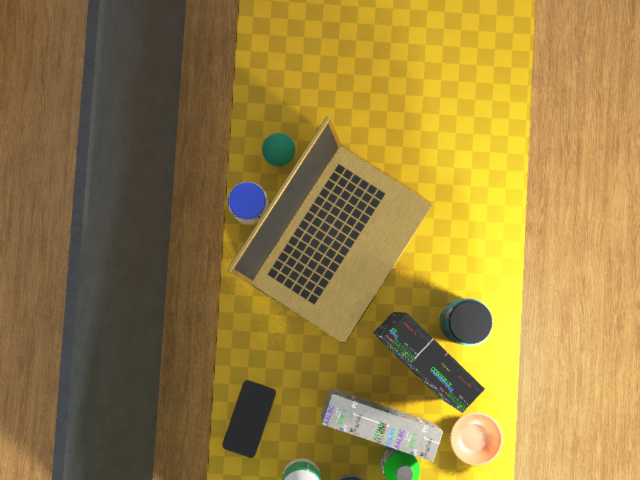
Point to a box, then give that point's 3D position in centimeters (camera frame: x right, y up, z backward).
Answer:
(429, 360), at (18.8, -20.7, -176.9)

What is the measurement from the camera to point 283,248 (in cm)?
204.3

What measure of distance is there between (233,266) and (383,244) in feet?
1.153

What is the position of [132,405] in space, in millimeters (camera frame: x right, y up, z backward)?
(-455, -402, -2498)

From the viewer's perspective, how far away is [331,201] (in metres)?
2.050

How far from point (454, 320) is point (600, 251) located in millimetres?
1212

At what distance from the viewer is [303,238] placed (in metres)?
2.044

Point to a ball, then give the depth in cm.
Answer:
[278, 149], 200.2 cm

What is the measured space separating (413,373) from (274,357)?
278 millimetres

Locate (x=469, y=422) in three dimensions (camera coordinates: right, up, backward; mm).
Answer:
(295, -360, -2031)

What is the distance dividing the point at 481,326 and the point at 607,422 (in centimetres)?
121.4

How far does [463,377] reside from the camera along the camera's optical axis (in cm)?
176.8

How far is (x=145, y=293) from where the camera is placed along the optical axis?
259.4cm

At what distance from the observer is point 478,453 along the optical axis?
202.6 cm

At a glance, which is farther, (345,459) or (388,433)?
(345,459)

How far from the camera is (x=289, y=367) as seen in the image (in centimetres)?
203.9

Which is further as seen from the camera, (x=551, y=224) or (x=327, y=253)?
(x=551, y=224)

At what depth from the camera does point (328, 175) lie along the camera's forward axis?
6.741 ft

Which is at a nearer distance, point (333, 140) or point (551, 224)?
point (333, 140)
